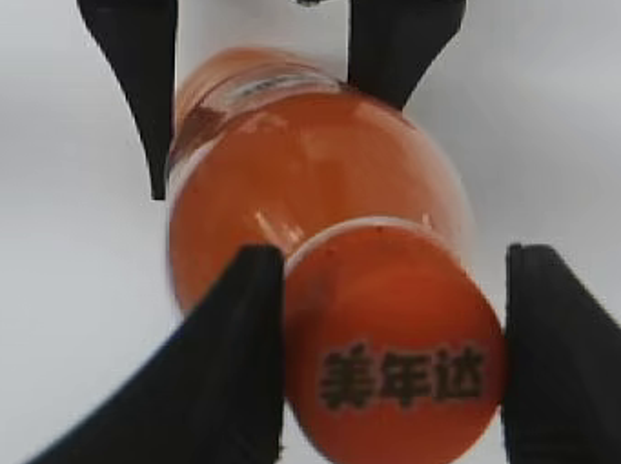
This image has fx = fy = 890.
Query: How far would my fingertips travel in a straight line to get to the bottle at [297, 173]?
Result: 39 mm
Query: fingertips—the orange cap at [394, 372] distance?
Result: 13 mm
